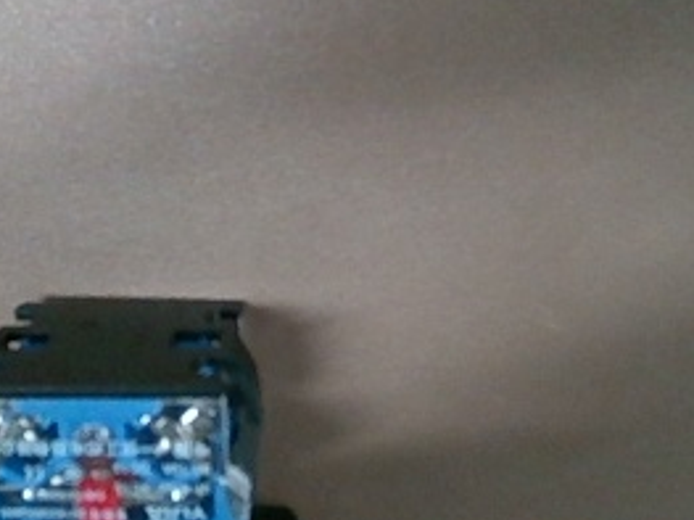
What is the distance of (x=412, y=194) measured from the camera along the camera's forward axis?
0.448 feet

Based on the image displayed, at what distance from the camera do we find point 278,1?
0.130 meters

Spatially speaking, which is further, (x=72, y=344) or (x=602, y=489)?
(x=602, y=489)

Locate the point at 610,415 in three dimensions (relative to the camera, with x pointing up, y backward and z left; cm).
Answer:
(-2.0, -14.4, -3.4)

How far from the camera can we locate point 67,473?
112mm

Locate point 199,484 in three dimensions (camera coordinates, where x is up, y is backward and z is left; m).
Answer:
(-0.025, -0.114, 0.017)

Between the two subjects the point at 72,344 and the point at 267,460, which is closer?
the point at 72,344

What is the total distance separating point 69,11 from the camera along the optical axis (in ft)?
0.439

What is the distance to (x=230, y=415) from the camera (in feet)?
0.375

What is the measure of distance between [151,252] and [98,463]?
0.129ft

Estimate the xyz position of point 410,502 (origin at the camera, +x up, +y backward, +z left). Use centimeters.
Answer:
(-3.5, -15.2, -0.9)

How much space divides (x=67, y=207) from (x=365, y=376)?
0.048m

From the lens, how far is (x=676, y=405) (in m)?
0.142

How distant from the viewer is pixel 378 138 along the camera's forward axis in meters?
0.135

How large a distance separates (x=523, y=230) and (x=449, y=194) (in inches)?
0.41

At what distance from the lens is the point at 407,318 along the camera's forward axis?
0.467 feet

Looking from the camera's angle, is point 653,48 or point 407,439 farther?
point 407,439

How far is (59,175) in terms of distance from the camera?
14.1cm

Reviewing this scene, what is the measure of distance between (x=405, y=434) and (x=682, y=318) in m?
0.040

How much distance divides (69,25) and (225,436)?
61 millimetres

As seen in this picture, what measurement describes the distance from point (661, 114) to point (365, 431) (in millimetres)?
58
